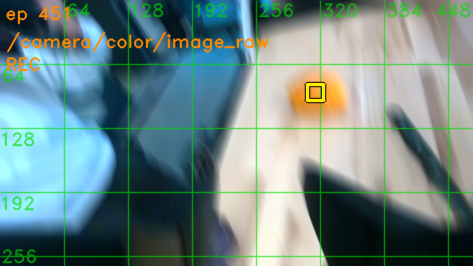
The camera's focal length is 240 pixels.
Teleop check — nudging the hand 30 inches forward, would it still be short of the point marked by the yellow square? nope
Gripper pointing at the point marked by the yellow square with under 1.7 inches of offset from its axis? nope
